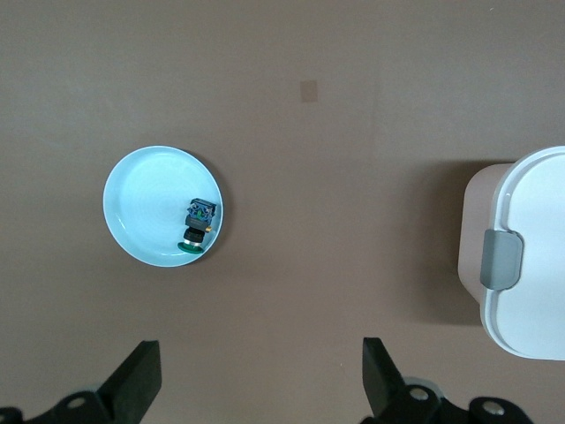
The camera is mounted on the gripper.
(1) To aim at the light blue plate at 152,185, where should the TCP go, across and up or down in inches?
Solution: It needs 8 inches to the left and 3 inches up.
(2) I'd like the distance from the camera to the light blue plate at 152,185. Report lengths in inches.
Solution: 21 inches, roughly.
